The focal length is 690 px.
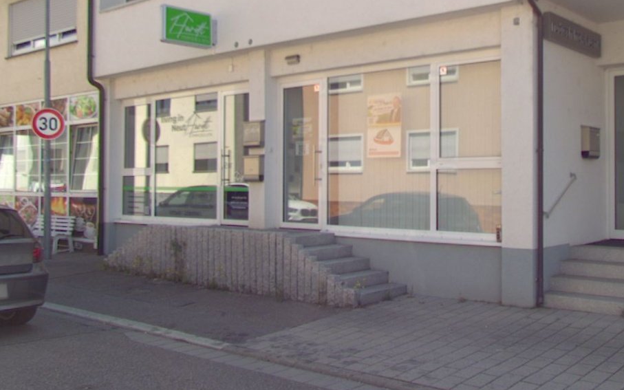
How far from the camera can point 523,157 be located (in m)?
7.68

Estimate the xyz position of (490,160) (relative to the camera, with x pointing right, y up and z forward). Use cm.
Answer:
(220, 41, 825)

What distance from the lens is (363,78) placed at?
10.1 meters

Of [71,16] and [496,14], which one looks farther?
[71,16]

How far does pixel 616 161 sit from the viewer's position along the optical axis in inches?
359

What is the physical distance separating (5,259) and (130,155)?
7.17 m

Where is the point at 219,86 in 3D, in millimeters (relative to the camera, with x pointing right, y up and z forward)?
(-1530, 1779, 11613)

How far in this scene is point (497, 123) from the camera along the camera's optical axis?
336 inches

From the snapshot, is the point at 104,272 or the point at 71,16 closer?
the point at 104,272

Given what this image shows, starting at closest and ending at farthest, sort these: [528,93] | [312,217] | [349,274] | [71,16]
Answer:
1. [528,93]
2. [349,274]
3. [312,217]
4. [71,16]

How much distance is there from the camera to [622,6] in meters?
8.00

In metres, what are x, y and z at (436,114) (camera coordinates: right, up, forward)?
(1.63, 1.02, 8.77)

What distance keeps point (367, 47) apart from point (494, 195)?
105 inches

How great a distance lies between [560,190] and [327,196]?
3448 mm

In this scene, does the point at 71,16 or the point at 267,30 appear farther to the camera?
the point at 71,16

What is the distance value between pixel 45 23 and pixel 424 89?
10323mm

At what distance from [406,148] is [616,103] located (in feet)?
9.76

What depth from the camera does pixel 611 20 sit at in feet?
28.6

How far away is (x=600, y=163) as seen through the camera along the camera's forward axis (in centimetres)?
903

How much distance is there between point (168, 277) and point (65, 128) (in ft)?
14.9

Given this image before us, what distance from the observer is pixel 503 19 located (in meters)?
7.83

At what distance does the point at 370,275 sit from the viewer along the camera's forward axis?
30.4 ft

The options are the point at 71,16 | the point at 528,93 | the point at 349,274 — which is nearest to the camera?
the point at 528,93
